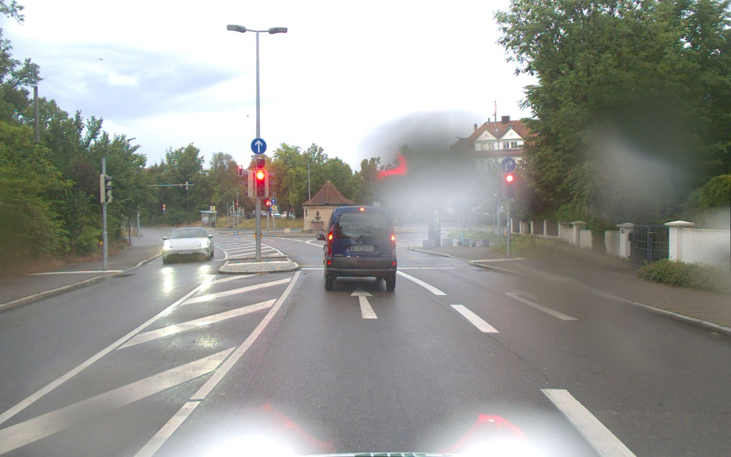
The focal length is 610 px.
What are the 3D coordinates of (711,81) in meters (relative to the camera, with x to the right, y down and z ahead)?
(11.71, -4.70, 21.17)

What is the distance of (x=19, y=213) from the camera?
67.1 ft

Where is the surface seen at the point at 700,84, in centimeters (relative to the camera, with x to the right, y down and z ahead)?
(1149, -468, 2146)

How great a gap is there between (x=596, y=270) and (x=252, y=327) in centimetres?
1207

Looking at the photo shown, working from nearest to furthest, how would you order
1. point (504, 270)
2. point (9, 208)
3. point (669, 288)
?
1. point (669, 288)
2. point (504, 270)
3. point (9, 208)

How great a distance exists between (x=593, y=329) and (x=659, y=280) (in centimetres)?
655

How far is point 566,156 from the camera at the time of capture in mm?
22847

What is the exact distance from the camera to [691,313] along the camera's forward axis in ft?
32.7

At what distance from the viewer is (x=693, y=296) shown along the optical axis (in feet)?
39.3

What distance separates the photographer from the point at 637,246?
57.8ft

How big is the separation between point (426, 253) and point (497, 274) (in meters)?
12.0

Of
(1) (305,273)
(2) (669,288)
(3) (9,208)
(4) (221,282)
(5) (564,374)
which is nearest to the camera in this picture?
(5) (564,374)

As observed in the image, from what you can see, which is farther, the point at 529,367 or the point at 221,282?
the point at 221,282

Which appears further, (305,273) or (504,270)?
(504,270)

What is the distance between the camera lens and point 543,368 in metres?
6.58

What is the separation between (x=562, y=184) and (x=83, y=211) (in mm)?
20570

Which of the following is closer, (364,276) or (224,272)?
(364,276)

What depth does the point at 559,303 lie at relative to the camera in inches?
466

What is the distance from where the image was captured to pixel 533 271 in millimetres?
18021

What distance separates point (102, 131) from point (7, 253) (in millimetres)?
10344

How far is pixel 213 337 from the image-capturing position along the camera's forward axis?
8.32m

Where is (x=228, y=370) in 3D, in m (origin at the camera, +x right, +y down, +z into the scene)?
(-1.50, 1.46, 6.47)

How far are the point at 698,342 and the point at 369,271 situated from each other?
6.83 metres
